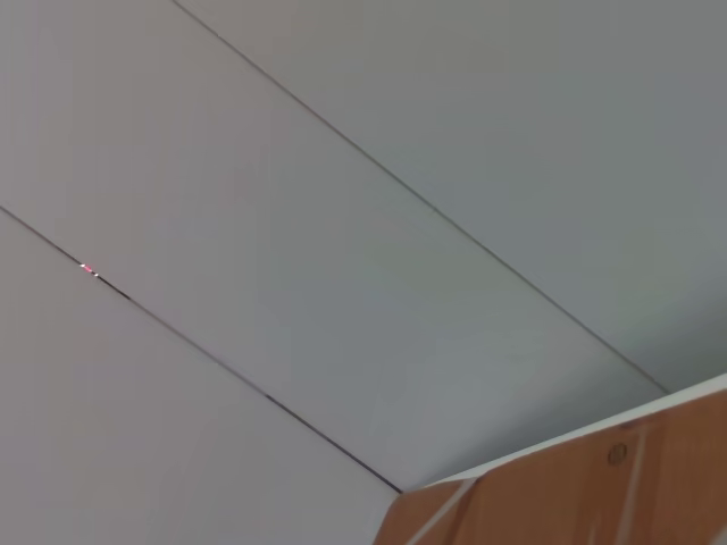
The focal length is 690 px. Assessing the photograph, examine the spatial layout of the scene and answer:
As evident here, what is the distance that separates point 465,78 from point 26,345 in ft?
1.777

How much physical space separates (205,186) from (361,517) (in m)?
0.411

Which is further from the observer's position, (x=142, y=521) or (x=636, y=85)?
(x=142, y=521)

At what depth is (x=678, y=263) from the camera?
0.609 m

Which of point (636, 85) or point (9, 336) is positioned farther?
point (9, 336)

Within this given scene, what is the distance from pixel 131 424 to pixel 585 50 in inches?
23.61

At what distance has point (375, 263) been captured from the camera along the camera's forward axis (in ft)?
2.205

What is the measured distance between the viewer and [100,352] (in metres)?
0.751

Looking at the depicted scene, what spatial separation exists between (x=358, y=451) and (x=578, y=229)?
0.341m

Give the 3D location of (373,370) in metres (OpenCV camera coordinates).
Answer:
(0.002, 0.102, 0.720)

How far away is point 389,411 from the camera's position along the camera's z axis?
0.736 metres

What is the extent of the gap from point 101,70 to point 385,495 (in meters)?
0.526

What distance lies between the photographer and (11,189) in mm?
703

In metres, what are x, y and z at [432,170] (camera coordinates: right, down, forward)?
(0.055, -0.093, 0.620)

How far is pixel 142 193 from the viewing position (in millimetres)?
683

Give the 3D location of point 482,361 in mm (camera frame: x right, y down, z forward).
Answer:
(112, 89, 695)

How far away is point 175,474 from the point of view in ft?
2.580

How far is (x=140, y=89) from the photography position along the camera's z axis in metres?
0.641

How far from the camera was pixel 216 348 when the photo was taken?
0.741m

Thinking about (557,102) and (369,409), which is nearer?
(557,102)

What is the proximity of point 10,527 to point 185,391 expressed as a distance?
27.3 cm
